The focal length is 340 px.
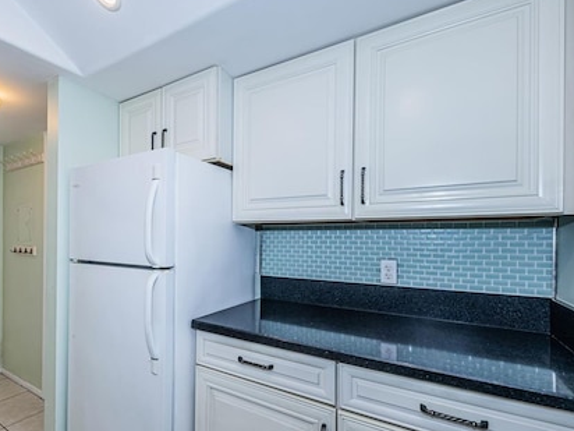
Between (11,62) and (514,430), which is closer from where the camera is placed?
(514,430)

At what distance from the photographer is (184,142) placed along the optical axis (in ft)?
5.69

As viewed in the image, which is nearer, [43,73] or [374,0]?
[374,0]

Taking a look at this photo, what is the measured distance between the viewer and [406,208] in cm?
142

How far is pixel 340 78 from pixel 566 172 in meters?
0.84

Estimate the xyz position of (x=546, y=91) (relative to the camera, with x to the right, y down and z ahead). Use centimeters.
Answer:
(81, -39, 127)

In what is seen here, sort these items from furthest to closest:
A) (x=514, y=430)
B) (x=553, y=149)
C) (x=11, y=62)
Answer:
(x=11, y=62), (x=553, y=149), (x=514, y=430)

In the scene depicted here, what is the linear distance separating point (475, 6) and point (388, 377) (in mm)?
1294

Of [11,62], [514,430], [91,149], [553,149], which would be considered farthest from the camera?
[91,149]

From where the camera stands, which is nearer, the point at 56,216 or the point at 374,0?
the point at 374,0

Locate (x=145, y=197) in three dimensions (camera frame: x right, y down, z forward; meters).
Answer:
(-0.61, -0.08, 1.38)

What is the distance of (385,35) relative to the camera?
4.87 ft

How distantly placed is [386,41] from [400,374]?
123 centimetres

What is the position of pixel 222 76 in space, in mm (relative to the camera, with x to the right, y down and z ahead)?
(-339, -685, 1701)

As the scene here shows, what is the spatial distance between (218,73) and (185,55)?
0.18 meters

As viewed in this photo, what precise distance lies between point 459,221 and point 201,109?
1.29 m

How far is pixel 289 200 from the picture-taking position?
162cm

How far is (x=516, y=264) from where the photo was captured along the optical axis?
1.54 metres

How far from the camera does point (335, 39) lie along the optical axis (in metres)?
1.55

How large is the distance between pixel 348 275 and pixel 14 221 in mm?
2865

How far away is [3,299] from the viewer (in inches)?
108

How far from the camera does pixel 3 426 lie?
1962mm

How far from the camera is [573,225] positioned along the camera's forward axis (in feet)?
4.51
